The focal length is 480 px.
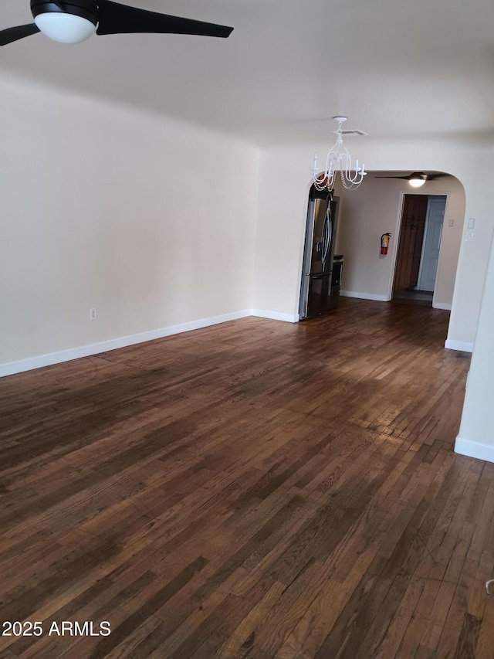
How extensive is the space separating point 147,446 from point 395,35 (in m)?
2.73

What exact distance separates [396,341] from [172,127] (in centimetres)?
368

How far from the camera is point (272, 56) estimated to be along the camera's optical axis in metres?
2.91

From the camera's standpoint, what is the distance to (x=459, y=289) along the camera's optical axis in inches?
219

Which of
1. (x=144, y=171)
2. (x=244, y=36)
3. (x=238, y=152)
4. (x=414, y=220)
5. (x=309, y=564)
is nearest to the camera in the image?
(x=309, y=564)

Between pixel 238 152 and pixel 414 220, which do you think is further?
pixel 414 220

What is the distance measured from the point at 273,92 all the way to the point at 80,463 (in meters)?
3.03

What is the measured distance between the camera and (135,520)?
2.27 metres

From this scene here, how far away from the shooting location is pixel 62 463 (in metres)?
2.77

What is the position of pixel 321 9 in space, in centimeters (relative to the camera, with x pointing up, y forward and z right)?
(151, 226, 35)

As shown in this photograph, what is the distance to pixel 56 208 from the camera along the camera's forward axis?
14.0 feet

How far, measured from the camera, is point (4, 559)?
1.98 meters

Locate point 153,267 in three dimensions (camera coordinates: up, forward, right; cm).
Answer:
(69, 535, -105)

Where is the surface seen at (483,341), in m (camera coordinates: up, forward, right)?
(-0.07, 2.94, 1.46)

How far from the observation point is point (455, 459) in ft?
9.93

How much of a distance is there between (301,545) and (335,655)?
56cm

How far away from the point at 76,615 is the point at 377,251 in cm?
834

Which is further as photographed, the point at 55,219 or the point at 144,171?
the point at 144,171

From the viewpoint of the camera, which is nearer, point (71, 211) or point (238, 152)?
point (71, 211)

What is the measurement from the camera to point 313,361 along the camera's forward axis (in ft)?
16.5

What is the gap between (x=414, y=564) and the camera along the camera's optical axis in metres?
2.06

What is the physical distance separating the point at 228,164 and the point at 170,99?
2.10 m

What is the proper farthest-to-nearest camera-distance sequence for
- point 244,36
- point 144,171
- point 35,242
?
point 144,171 → point 35,242 → point 244,36
